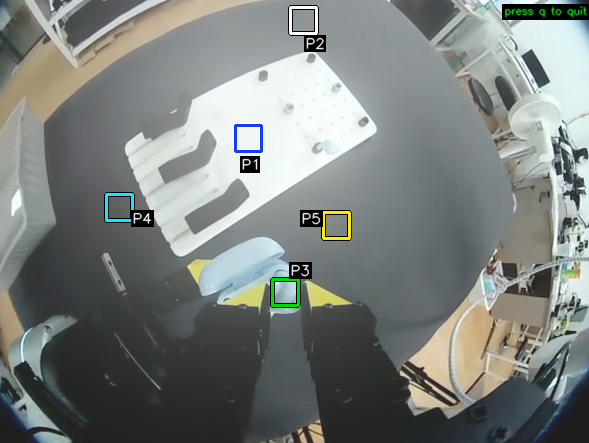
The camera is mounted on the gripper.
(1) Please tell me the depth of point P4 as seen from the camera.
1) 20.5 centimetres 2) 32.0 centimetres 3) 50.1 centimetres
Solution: 1
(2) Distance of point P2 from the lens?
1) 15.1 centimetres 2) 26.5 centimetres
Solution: 2
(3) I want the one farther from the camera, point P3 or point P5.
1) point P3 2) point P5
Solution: 2
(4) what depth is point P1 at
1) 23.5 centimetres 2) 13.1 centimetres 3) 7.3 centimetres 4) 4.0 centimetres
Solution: 1
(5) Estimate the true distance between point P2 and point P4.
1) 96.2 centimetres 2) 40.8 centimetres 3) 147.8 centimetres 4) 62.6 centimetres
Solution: 2
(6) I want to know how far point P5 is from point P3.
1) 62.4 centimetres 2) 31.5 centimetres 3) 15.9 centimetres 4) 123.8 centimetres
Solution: 3
